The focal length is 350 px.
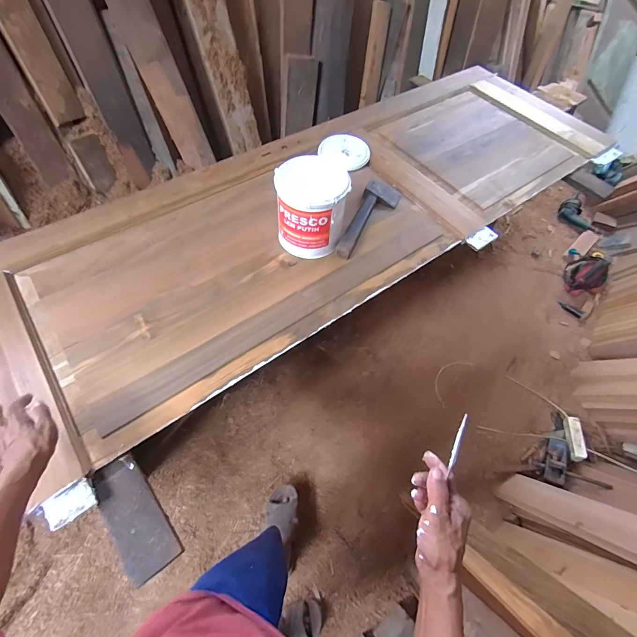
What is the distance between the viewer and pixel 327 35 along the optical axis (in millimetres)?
1324

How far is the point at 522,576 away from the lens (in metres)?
0.74

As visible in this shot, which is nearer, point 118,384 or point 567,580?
point 118,384

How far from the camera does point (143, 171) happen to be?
1324 mm

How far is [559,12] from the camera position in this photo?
167.0 centimetres

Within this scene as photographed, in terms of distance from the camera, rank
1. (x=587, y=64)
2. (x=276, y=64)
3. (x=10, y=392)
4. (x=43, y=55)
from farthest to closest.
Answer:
(x=587, y=64) → (x=276, y=64) → (x=43, y=55) → (x=10, y=392)

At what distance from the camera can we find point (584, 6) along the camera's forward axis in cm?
165.0

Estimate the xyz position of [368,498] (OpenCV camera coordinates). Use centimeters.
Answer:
(18.2, 64.8, 127.2)

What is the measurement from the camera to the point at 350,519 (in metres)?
1.24

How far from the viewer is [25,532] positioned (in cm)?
112.6

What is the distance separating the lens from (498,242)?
1871 mm

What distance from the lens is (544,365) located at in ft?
4.85

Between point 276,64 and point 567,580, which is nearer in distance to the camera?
point 567,580

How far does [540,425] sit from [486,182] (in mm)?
956

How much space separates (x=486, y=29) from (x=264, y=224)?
60.39 inches

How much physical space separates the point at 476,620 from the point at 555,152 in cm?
144.8

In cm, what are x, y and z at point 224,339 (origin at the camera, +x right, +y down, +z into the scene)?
(-21.7, 4.8, 81.4)

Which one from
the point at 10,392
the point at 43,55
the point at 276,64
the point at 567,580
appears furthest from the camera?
the point at 276,64

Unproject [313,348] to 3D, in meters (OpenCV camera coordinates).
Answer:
(-0.023, 0.131, 1.527)

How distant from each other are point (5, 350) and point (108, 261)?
0.30 m

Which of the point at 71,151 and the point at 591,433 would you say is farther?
the point at 591,433

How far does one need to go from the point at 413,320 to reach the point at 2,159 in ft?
5.30

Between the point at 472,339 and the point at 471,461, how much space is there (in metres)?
0.53
